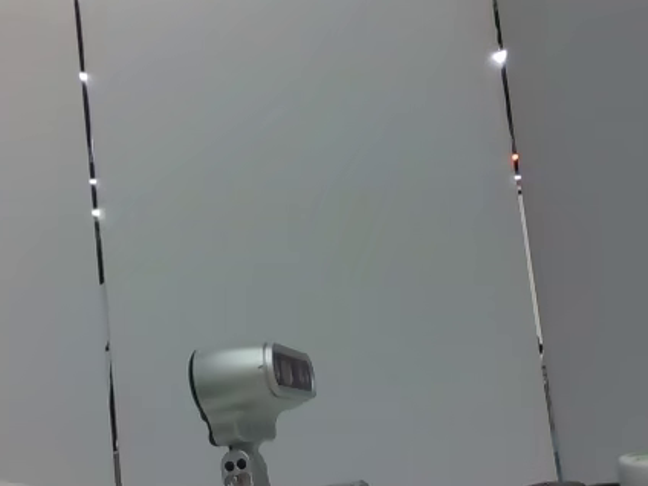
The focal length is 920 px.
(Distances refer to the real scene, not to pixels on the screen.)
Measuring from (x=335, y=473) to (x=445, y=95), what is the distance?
1.211 feet

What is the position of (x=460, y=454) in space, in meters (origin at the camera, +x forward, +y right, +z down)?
(0.849, 0.126, 0.195)

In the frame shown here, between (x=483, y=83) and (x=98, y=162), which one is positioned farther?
(x=483, y=83)

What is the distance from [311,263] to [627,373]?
0.934 feet

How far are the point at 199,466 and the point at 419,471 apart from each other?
0.200 m

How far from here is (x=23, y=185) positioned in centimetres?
77.6

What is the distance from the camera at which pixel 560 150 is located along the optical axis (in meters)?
0.836

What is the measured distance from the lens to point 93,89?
803 millimetres

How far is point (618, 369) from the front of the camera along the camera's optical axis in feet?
2.562

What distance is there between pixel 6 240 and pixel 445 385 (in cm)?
40.7

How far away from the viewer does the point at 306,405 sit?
0.815 meters

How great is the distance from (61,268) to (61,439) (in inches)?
5.56

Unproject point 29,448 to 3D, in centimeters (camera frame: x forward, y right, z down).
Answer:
(74.8, -23.8, 16.7)

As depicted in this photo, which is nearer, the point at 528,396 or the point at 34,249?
the point at 34,249

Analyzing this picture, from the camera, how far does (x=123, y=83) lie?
2.659 feet

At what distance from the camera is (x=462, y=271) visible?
873mm

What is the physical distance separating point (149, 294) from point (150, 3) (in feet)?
0.847

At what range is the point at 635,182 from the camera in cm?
74.6

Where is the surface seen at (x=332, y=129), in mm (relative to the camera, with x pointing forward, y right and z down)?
(857, 8, -105)

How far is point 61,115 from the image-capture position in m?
0.793
